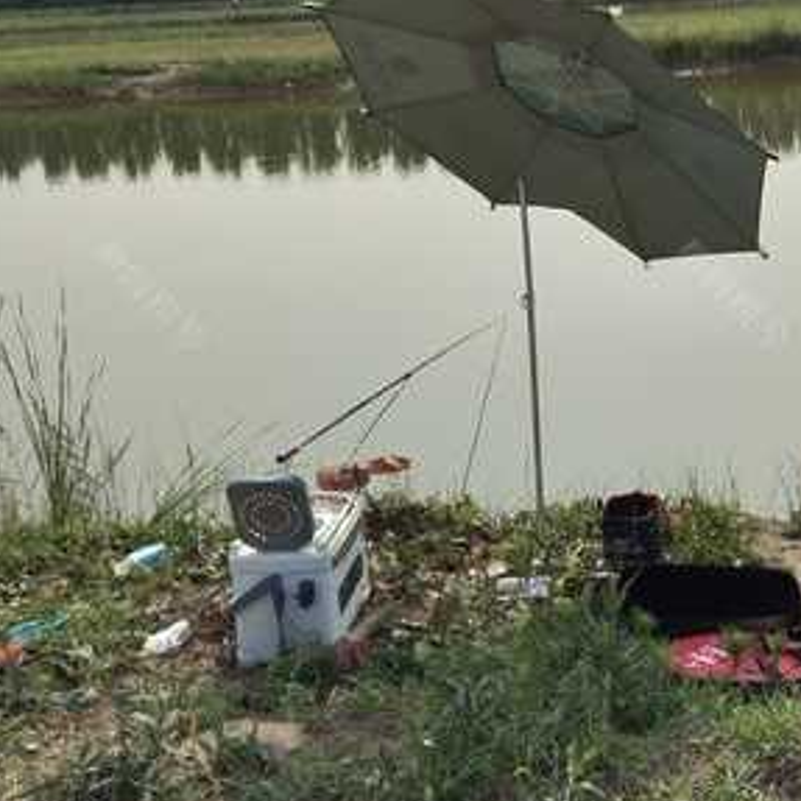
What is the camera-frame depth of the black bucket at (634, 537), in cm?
334.8
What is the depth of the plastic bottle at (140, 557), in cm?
361.5
